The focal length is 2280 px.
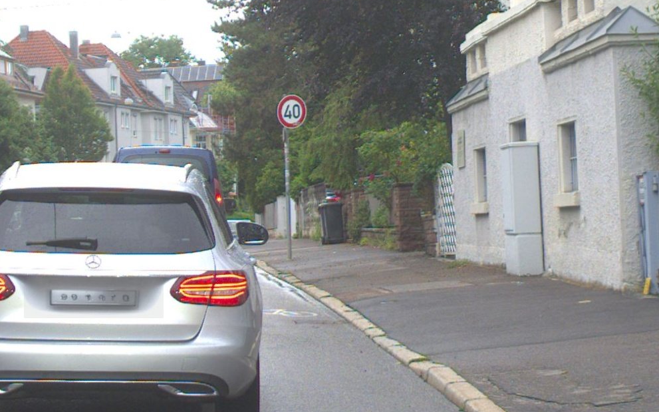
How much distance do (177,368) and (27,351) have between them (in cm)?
74

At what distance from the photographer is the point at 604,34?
73.5 ft

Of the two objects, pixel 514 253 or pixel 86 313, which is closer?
pixel 86 313

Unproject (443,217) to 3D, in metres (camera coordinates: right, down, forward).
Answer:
(2.01, 0.20, 40.04)

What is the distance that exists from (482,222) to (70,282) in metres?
20.1

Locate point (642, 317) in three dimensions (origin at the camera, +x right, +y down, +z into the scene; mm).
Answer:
(2519, 892, 18390)

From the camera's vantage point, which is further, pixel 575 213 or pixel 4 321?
pixel 575 213

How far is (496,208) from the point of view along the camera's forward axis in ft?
96.0

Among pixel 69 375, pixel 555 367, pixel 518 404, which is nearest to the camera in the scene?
pixel 69 375

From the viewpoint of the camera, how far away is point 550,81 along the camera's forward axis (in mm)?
25063

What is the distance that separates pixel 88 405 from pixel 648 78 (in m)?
10.1

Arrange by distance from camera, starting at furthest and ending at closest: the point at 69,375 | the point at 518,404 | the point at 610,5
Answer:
the point at 610,5 > the point at 518,404 > the point at 69,375

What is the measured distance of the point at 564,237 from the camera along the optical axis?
24482 mm

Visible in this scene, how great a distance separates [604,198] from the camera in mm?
22113

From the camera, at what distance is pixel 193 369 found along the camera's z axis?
11.3 m

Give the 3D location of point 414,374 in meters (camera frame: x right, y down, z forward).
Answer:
(0.59, 1.16, 15.91)

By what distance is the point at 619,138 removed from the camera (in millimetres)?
21295

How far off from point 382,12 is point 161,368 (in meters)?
23.8

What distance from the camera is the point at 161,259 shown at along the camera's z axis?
11261 millimetres

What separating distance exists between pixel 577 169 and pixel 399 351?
6338 millimetres

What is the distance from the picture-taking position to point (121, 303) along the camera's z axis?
11.2m

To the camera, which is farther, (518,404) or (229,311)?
(518,404)

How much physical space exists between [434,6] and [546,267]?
31.9ft
